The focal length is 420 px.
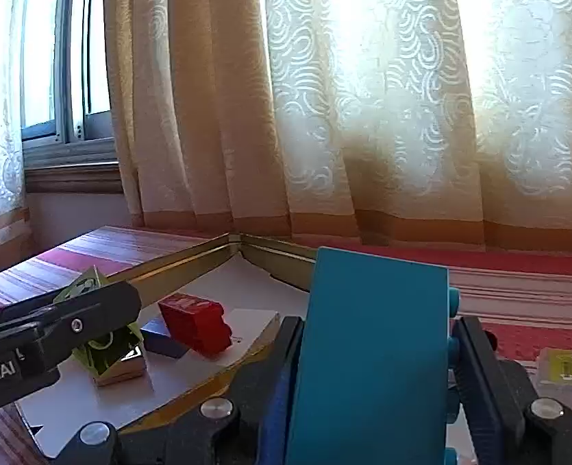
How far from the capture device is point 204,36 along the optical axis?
0.536m

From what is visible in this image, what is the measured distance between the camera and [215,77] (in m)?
0.539

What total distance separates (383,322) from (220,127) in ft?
1.653

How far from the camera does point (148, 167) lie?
0.662 meters

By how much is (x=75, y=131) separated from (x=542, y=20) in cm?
98.7

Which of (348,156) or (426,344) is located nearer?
(426,344)

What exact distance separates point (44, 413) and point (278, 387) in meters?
0.252

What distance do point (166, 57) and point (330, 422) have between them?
58.8 cm

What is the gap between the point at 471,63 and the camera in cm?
42.1

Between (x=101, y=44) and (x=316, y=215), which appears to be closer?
(x=316, y=215)

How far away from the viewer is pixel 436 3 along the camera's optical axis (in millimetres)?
387

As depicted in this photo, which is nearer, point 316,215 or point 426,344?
point 426,344

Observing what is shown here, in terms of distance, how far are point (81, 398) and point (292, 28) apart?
43.8 centimetres

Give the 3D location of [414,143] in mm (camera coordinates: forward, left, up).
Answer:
(465, -147, 103)

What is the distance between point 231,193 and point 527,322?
42.5 centimetres

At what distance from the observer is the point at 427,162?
46.3 centimetres

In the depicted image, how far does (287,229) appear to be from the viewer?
23.09 inches

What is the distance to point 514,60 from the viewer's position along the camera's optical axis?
0.387m

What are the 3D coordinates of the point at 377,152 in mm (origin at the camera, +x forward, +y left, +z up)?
(514, -114, 101)

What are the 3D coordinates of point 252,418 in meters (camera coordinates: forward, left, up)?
(0.080, 0.008, -0.037)

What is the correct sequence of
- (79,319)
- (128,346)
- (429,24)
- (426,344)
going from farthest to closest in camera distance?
(429,24) → (128,346) → (79,319) → (426,344)

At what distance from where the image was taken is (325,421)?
0.093m

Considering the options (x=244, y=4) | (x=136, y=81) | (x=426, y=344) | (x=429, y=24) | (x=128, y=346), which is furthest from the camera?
(x=136, y=81)
